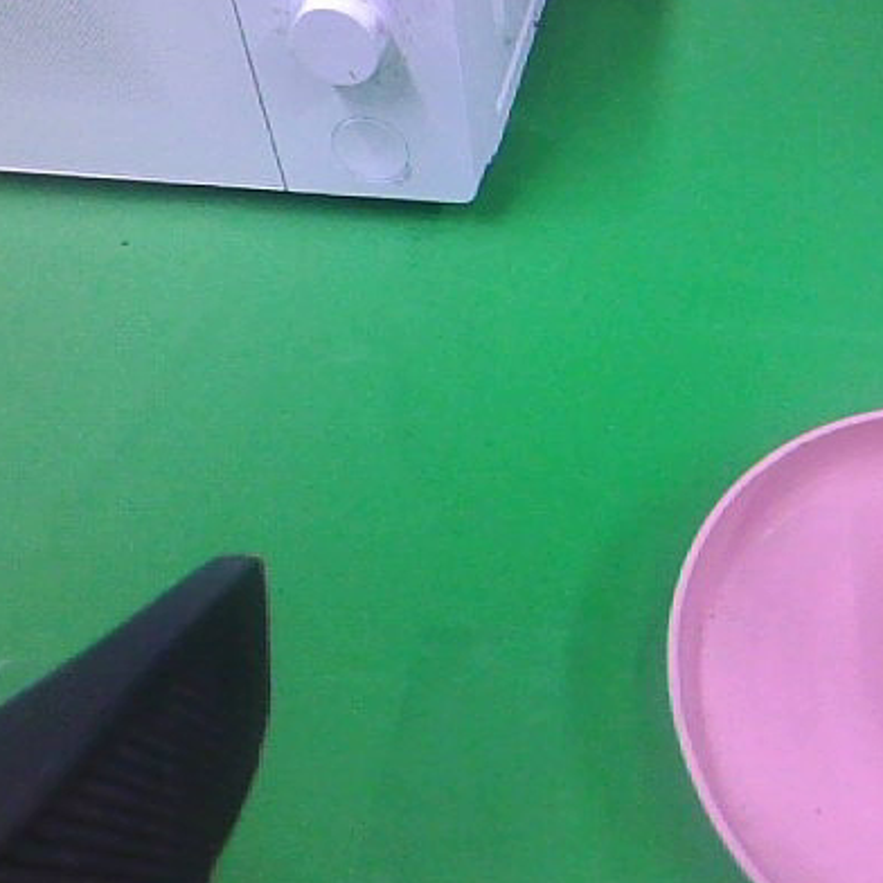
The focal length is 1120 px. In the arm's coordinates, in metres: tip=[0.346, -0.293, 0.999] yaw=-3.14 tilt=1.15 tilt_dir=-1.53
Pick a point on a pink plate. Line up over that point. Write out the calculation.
Pink plate: at (805, 681)
Spot straight below the gripper: below the picture
Gap right in the picture: about 0.055 m
Gap up in the picture: about 0.122 m
Picture right, in the arm's axes = (cos(yaw), sin(yaw)) = (cos(-3.14), sin(-3.14)) = (-1.000, -0.002)
Picture up, in the arm's axes = (-sin(yaw), cos(yaw)) = (0.002, -1.000)
Move = gap right * picture right + gap up * picture up = 0.055 * (-1.000, -0.002) + 0.122 * (0.002, -1.000) = (-0.055, -0.122) m
Target = tip + move = (0.346, -0.293) + (-0.055, -0.122) = (0.291, -0.415) m
Distance to move = sqrt((-0.055)^2 + (-0.122)^2) = 0.134 m
Lined up before the move (within 0.02 m)? 0.134 >= 0.02, so no
